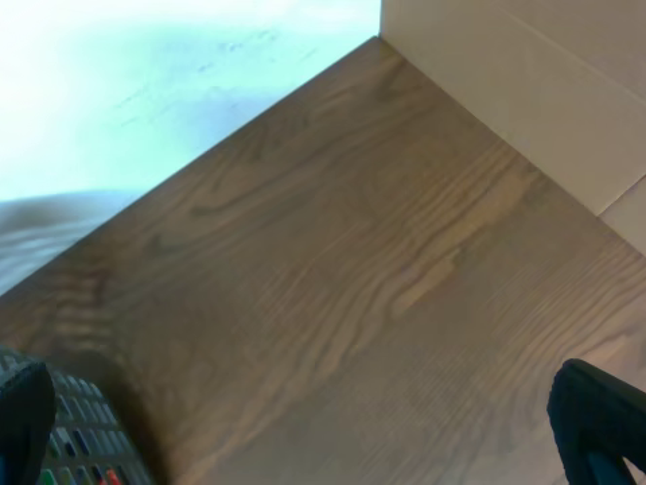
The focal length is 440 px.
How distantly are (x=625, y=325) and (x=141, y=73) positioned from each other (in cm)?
60.8

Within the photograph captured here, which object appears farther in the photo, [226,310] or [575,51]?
[226,310]

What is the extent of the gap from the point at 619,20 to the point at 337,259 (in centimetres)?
36.5

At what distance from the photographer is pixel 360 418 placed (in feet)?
1.600

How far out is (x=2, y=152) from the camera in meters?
0.431

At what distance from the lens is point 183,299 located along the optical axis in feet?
1.826

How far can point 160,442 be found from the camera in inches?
19.51

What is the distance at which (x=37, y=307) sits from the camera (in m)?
0.570

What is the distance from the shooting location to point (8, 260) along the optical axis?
1.786ft

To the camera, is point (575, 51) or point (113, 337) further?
point (113, 337)

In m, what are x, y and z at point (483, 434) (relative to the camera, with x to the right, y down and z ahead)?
(0.172, 0.206, 0.472)

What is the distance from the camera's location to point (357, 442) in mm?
479

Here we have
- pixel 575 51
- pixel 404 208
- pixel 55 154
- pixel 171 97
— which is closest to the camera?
pixel 575 51

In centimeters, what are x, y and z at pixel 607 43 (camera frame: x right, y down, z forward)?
(25.6, -17.9, 39.5)

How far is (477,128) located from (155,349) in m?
0.518

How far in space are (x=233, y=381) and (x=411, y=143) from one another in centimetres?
39.2

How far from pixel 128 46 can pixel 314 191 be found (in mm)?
279

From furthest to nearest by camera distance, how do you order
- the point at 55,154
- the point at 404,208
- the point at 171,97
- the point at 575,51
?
the point at 404,208, the point at 171,97, the point at 55,154, the point at 575,51

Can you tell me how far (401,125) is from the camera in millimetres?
623

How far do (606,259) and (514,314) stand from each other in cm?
13.3

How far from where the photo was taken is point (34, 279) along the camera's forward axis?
58.5 centimetres

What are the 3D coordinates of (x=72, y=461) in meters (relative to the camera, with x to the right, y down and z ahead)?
(-0.200, 0.174, 0.340)
